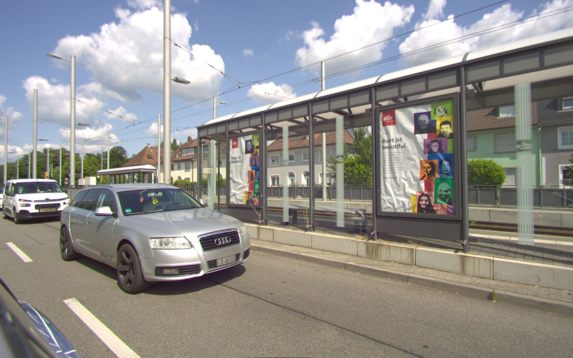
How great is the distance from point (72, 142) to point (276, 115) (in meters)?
16.6

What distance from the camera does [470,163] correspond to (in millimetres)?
4301

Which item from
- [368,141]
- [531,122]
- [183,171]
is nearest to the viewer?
[531,122]

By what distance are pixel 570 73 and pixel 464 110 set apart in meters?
2.35

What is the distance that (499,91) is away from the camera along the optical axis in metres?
5.53

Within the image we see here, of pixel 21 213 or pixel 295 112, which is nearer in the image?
pixel 295 112

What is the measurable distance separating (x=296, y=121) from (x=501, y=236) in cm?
513

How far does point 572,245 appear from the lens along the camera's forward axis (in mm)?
4387

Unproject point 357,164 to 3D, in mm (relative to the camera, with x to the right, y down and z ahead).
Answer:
(7164, -1250, 28410)

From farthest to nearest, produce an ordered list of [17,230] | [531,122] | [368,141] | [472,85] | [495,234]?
[368,141] → [17,230] → [495,234] → [472,85] → [531,122]

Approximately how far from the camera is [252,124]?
7.33m

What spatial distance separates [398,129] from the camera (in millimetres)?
5011

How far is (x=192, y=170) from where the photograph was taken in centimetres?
5460

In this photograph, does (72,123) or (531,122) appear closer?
(531,122)

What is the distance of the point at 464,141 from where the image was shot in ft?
14.1

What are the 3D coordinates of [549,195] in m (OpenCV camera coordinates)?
(10.65, 0.67, 11.85)

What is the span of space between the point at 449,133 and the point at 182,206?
4603 millimetres

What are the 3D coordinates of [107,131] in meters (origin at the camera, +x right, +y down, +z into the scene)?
(-24.12, -6.23, 41.25)

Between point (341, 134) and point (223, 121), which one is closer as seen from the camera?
point (341, 134)

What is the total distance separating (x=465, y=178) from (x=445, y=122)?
2.83ft

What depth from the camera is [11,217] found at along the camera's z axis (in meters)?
12.1

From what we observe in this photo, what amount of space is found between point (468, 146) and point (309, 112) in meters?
2.98

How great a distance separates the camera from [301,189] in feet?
65.7
